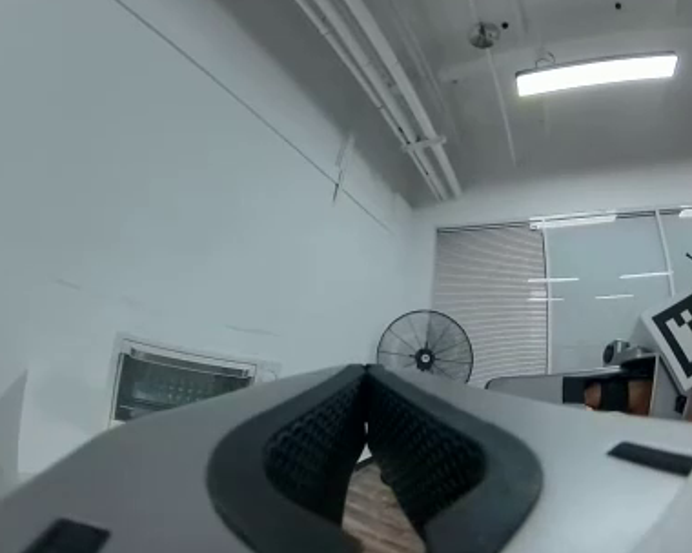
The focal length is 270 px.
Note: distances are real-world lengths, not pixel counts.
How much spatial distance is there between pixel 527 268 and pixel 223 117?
2624 millimetres

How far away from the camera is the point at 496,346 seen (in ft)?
7.313

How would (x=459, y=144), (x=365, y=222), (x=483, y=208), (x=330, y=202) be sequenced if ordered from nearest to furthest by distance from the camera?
(x=330, y=202) < (x=365, y=222) < (x=483, y=208) < (x=459, y=144)

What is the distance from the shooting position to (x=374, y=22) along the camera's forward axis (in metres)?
1.164

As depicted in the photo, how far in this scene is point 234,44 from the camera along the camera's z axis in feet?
3.768

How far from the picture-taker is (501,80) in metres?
2.083

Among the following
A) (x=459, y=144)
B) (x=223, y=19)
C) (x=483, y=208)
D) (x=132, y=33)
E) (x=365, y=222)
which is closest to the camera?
(x=132, y=33)

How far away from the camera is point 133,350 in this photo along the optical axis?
1.830 feet

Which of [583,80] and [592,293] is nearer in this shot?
[583,80]

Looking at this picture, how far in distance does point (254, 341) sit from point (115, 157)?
103.3cm

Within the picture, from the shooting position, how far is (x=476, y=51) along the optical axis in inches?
76.31

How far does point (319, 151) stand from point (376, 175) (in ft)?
2.585

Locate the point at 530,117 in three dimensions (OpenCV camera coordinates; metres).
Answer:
(2.093, -1.733, 2.385)

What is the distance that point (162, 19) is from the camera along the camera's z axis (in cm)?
80.9

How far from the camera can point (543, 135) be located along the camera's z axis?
93.30 inches

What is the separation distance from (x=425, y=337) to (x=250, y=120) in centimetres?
207.9

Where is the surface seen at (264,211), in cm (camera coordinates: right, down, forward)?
(-43.8, -34.0, 141.6)

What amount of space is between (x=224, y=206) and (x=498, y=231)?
2419mm

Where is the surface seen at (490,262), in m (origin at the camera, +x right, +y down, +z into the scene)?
(1.376, -0.102, 2.431)

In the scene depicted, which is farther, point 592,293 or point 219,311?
point 592,293

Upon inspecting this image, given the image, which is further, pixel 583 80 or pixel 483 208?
pixel 483 208

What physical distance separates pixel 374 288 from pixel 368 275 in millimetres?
128

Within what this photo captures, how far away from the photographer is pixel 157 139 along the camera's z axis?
3.042 ft
